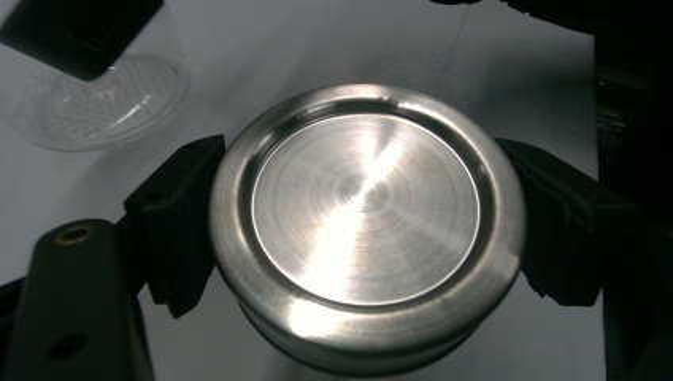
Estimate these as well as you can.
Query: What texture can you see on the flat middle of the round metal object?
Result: It has fine concentric circular brush lines.
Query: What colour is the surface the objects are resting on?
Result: The surface is white or light grey.
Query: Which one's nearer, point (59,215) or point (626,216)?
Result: Point (626,216)
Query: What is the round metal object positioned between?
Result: It is between the two jaws of your gripper.
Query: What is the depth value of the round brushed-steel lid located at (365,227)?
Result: 7.8 cm
